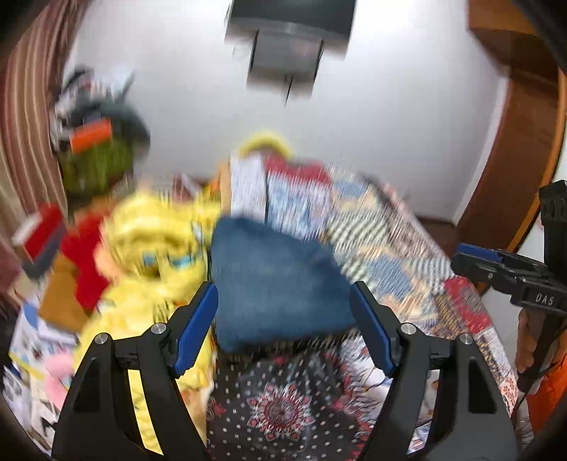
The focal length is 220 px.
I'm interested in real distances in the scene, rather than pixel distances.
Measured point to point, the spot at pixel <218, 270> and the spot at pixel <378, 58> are 1.574 m apart.
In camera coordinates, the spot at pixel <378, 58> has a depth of 1.024 m.
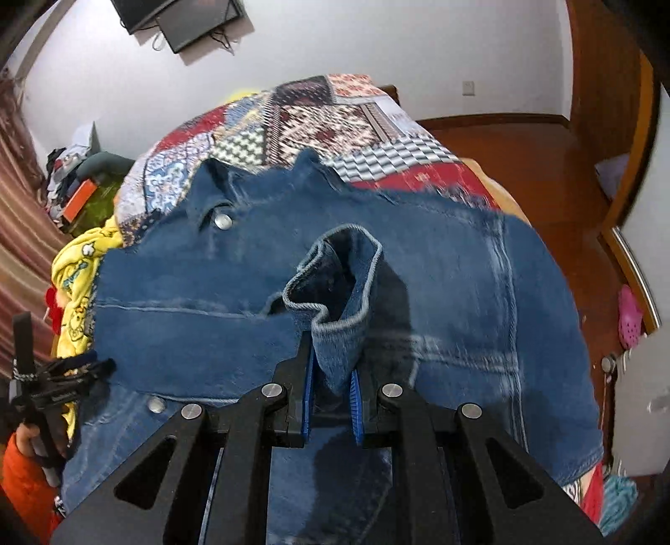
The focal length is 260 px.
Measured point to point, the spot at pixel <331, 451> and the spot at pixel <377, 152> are 0.356 m apart.
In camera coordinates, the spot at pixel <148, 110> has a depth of 1.013 m.
